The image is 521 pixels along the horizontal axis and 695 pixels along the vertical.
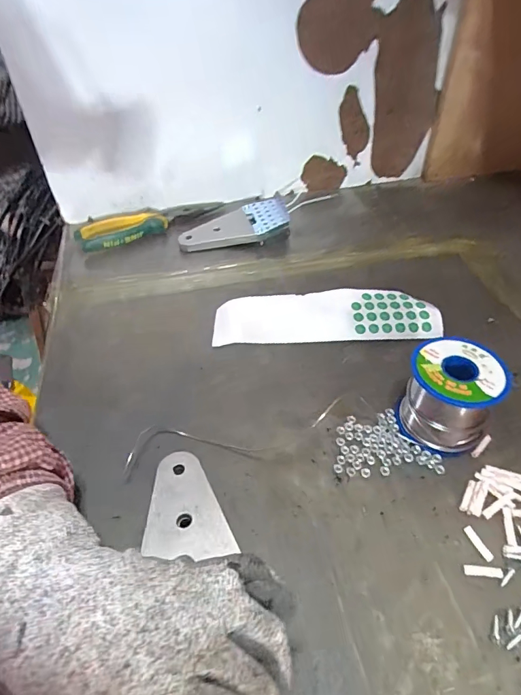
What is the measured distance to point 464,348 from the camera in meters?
0.320

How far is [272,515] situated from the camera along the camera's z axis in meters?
0.297

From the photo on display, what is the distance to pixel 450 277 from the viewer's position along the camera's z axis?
1.583 feet

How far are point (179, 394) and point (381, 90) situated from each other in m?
0.477

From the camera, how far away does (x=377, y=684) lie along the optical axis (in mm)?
231

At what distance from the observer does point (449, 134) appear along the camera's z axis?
2.048 feet

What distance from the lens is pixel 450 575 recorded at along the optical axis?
0.267 meters

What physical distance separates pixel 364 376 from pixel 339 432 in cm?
6.5

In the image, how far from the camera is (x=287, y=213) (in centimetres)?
54.0

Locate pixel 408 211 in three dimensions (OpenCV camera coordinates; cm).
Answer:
(20.4, -18.7, 59.3)

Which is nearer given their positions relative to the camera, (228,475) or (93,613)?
(93,613)

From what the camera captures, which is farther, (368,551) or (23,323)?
(23,323)

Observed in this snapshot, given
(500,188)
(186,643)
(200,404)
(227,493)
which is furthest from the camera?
(500,188)

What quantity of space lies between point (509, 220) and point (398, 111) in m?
0.213

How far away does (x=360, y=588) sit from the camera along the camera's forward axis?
0.872 ft

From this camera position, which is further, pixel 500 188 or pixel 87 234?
pixel 500 188

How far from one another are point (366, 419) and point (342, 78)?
436mm

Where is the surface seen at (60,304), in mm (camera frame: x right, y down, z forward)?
(-217, -46, 468)

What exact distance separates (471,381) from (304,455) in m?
0.130

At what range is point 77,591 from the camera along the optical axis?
184 millimetres

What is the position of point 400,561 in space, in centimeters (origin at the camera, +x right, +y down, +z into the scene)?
(8.9, 13.7, 27.5)

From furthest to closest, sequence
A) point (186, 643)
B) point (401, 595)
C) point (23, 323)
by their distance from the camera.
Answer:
1. point (23, 323)
2. point (401, 595)
3. point (186, 643)
